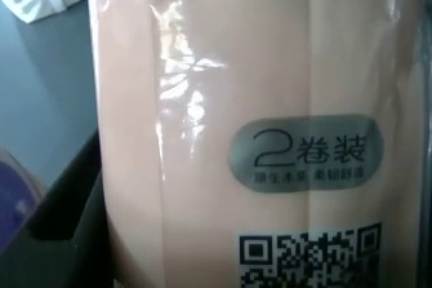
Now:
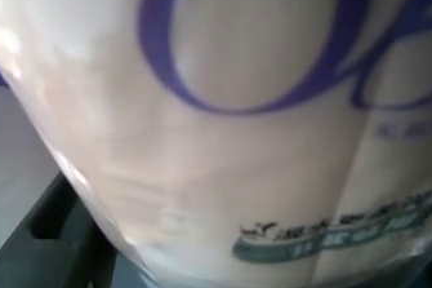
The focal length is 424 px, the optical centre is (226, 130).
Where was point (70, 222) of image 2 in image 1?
on the gripper
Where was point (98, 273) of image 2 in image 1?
on the gripper
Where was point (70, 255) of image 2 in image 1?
on the gripper
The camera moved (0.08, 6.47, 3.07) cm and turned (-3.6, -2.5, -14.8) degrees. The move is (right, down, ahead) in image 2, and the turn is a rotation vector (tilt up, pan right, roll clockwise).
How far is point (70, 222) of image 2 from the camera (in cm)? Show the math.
Match in image 1: it moves with the camera, so can't triangulate
Estimated depth ≈ 8.6 cm
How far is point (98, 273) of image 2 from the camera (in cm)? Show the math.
Match in image 1: it moves with the camera, so can't triangulate
Estimated depth ≈ 8.6 cm
